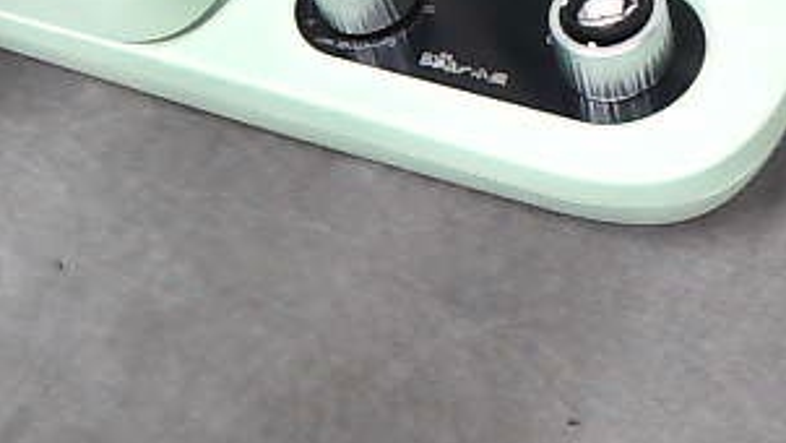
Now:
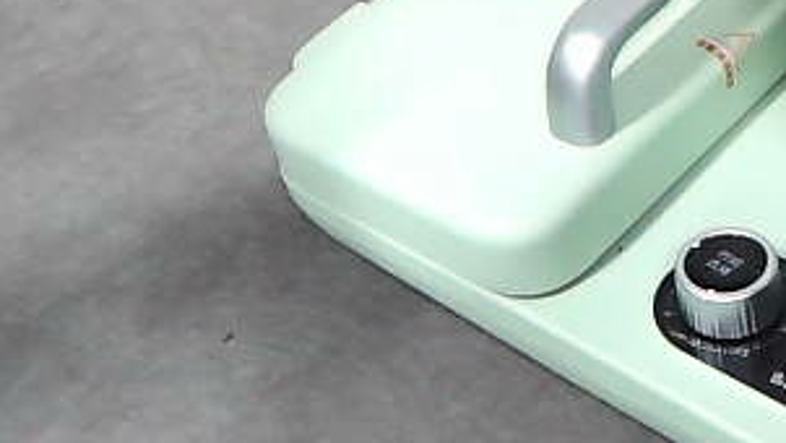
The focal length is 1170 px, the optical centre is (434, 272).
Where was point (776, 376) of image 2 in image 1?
[425, 57]
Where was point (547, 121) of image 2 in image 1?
out of view
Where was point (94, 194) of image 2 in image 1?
out of view
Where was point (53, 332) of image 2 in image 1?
out of view
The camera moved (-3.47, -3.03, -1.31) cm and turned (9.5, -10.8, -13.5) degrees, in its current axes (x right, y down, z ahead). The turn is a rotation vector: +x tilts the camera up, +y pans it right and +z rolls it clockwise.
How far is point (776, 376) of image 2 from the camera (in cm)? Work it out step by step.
Same point in image 1: (425, 57)
Lens distortion: small
Corrected for the turn = (425, 57) rotated by (-9.5, 10.8, 13.5) degrees = (673, 280)
Parallax in x = 673 - 776 = -103 px
Pixels from centre = 673 - 434 = 239 px
Depth = (focal length * move right - pixels from centre * move ahead) / parallax = (1170 * (-3.47) - 239 * (-1.31)) / (-103) = (-4059.9 - (-313.09)) / (-103) = -3746.81 / (-103) = 36.4 cm
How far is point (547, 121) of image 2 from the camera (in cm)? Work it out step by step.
Same point in image 1: out of view, so can't triangulate
Depth by eye ≈ 42.3 cm
